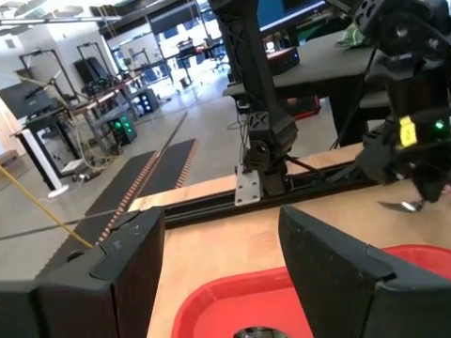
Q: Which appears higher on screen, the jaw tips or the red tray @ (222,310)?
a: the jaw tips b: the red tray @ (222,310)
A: a
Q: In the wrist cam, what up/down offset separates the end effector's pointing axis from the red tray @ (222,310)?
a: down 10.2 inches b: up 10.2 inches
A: a
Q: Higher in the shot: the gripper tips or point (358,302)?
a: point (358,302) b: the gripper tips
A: b
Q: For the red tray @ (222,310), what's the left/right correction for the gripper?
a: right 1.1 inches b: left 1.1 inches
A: a
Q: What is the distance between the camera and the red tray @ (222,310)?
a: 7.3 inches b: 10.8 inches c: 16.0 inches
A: c
